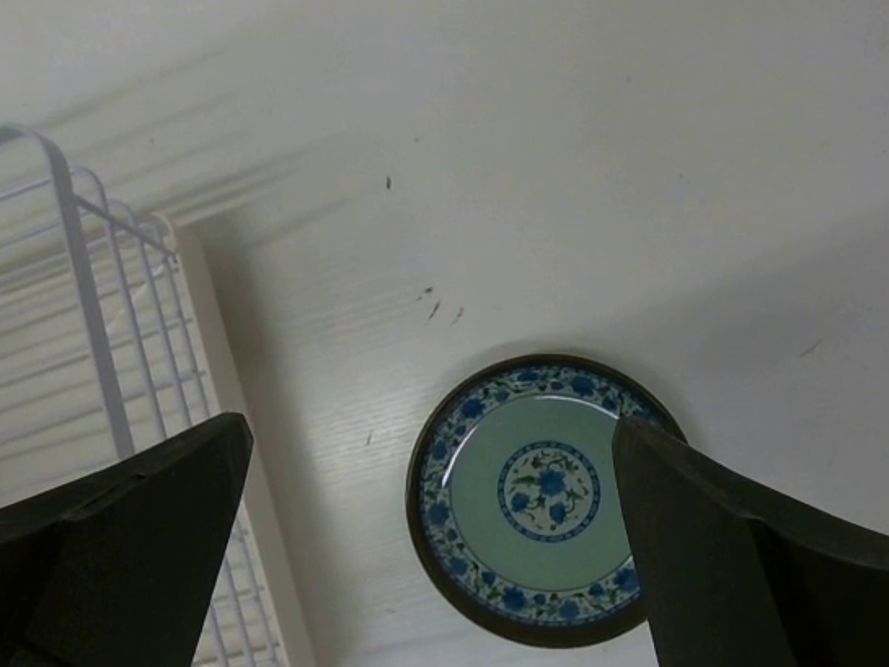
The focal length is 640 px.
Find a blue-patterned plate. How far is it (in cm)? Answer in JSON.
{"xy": [513, 504], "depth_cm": 34.5}
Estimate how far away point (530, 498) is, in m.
0.344
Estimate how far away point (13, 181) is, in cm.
40.1
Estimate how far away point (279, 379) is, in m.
0.371
